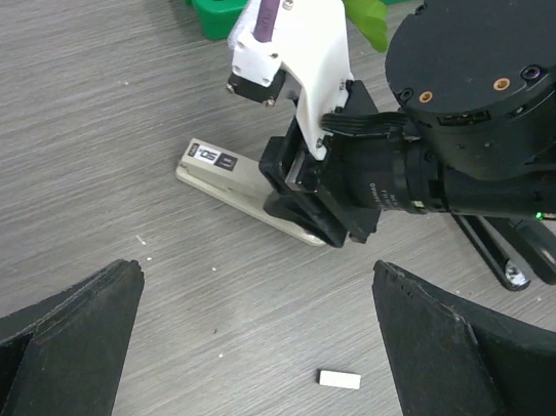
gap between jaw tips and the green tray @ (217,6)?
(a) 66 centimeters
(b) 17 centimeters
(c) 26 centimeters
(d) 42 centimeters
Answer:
(c)
